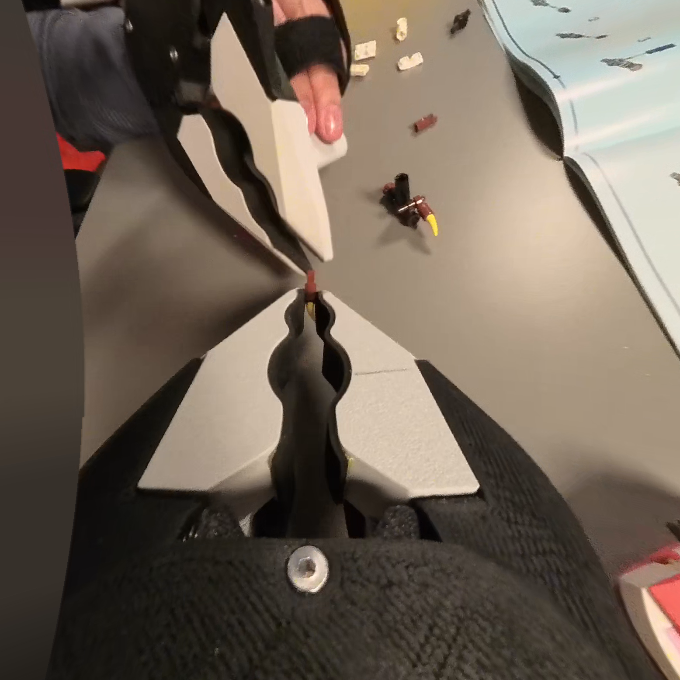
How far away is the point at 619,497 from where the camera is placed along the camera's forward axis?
12.7cm

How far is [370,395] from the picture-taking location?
3.39 inches

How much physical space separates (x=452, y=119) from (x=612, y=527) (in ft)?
0.728

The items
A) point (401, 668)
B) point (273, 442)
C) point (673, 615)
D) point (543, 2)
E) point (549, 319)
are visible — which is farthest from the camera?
point (543, 2)

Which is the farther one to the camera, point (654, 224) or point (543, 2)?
point (543, 2)

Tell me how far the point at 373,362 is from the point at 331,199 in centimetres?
15.3

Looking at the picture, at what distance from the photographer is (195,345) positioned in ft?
0.626

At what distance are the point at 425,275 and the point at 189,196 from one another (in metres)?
0.186

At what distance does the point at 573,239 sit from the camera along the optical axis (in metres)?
0.170

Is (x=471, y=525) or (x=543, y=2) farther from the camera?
(x=543, y=2)

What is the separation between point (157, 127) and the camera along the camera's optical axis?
0.941ft

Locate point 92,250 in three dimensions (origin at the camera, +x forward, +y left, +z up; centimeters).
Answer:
(24.8, 18.8, 6.8)

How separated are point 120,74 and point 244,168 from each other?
0.171m

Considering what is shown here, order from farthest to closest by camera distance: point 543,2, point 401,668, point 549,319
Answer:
point 543,2 → point 549,319 → point 401,668

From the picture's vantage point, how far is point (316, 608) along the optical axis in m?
0.048

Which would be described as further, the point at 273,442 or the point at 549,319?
the point at 549,319

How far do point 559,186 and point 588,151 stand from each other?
0.080 ft

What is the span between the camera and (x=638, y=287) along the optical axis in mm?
155

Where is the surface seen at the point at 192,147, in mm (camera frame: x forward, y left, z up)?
(170, 76, 99)

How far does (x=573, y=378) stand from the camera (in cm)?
14.6

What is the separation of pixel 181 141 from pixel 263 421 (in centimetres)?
17.0

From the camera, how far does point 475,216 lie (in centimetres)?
18.7

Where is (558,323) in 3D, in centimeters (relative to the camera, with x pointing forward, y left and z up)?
(15.5, -9.0, 0.8)
